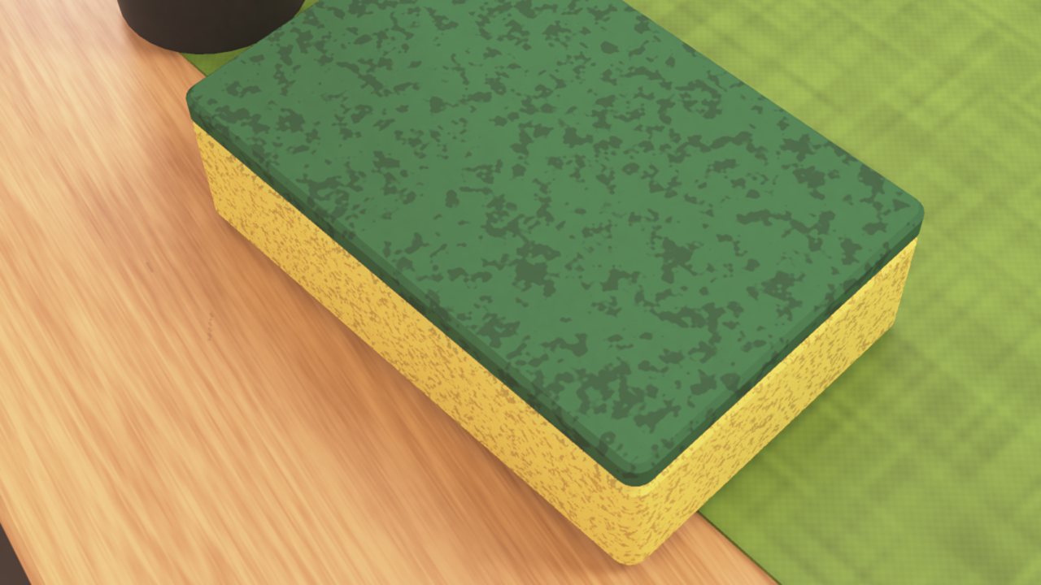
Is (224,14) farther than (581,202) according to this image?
Yes

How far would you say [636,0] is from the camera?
33.9 cm

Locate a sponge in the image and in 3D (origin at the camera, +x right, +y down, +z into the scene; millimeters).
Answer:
(561, 236), at (7, -9, 263)

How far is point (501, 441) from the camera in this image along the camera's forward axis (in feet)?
0.883

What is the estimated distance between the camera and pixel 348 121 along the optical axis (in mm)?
278

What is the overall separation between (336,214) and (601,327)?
4.8cm

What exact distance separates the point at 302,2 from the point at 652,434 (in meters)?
0.142

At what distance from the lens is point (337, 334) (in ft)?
0.963

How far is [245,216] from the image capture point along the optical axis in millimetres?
296

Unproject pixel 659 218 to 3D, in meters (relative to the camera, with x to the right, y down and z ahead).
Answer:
(0.022, -0.012, 0.265)

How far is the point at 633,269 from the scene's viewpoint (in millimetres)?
259

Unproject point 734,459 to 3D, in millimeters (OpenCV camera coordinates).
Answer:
(34, 27, 267)

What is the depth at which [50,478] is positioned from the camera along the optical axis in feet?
0.911

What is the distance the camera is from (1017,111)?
0.319 metres

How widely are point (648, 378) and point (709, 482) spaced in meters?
0.027

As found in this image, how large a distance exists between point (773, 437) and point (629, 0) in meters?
0.107

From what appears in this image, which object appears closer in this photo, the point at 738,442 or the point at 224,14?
the point at 738,442
